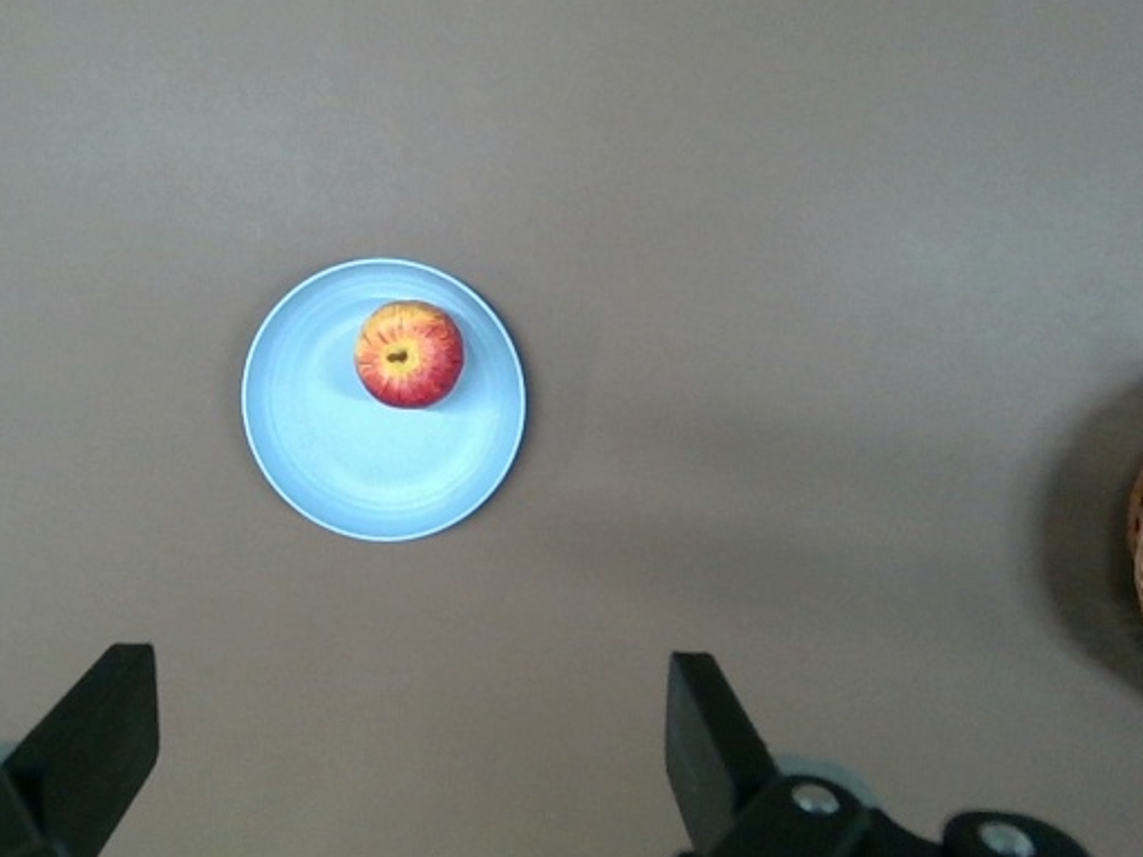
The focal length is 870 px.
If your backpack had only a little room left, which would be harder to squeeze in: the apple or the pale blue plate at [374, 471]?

the pale blue plate

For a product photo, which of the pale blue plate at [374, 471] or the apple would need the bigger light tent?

the pale blue plate

